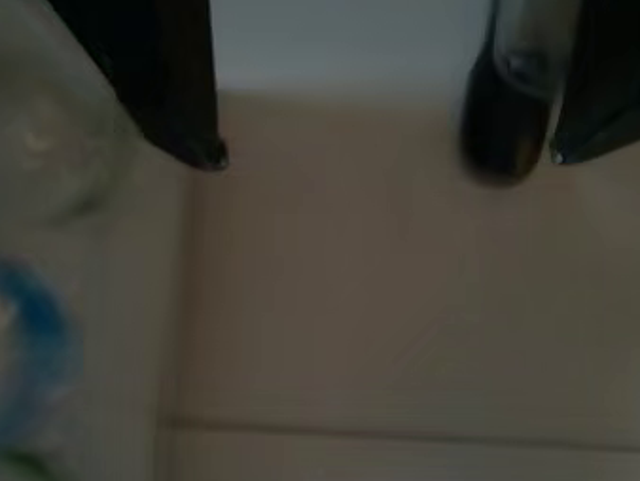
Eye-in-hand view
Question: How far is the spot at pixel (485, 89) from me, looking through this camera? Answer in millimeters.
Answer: The depth is 594 millimeters.

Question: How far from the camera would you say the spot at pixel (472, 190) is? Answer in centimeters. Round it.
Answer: Approximately 61 centimeters.

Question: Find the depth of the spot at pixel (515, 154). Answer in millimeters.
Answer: Depth: 598 millimeters.

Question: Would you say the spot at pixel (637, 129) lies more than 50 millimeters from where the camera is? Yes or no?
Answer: yes

